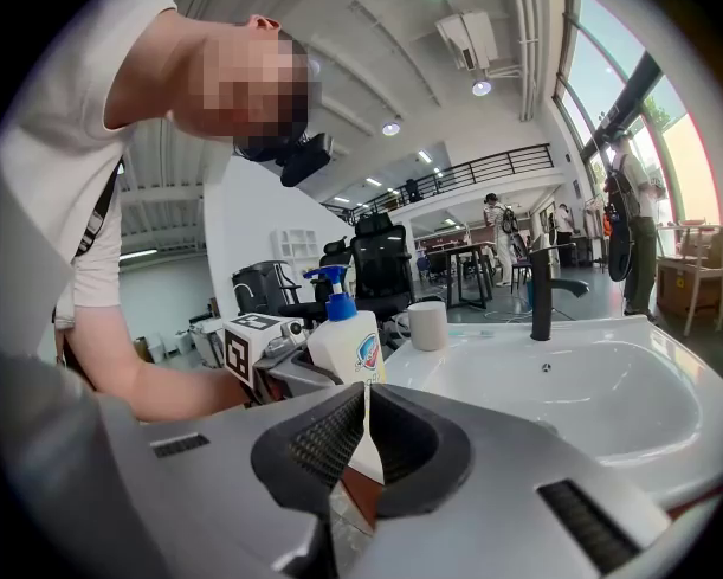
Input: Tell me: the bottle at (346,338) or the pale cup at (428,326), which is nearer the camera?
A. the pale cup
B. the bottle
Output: B. the bottle
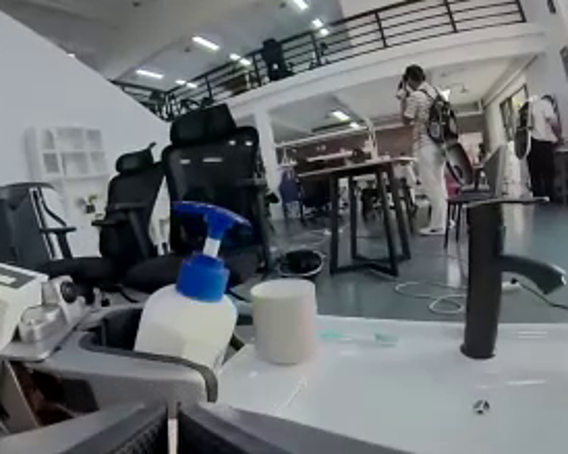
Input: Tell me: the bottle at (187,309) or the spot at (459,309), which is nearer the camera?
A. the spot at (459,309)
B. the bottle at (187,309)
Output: B. the bottle at (187,309)
